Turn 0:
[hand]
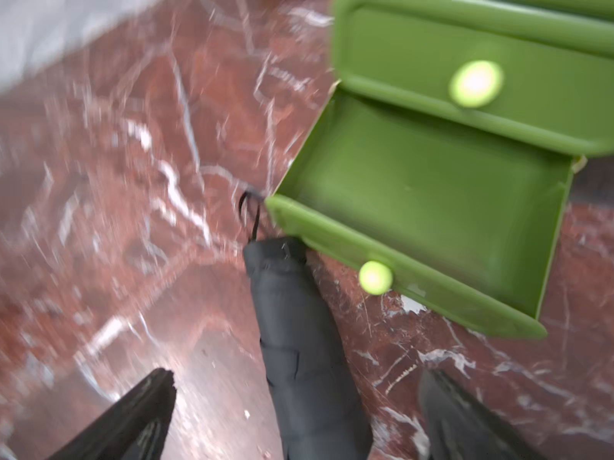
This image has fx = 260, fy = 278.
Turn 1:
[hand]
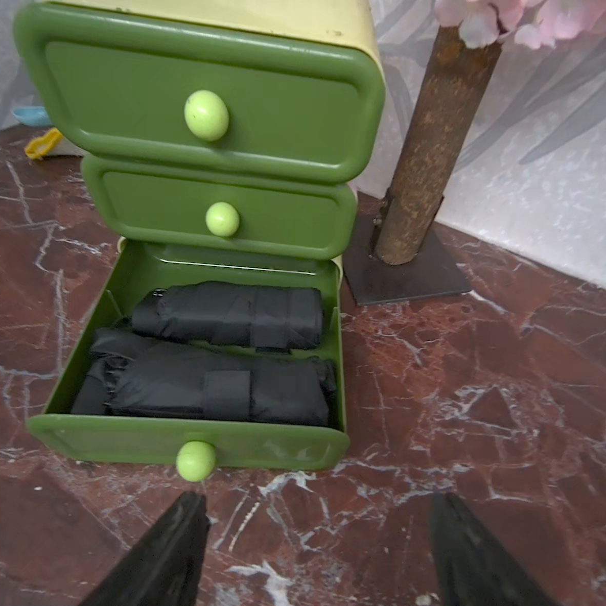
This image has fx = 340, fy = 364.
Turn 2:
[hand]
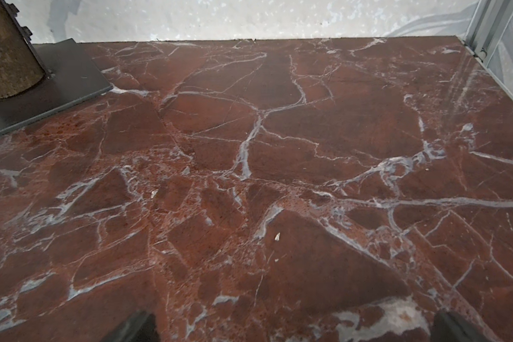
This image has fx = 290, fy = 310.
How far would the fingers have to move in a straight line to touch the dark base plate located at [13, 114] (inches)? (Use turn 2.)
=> 13.5
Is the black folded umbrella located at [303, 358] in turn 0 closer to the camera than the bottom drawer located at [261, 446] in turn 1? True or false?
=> true
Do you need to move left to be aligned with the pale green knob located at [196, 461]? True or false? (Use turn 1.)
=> true
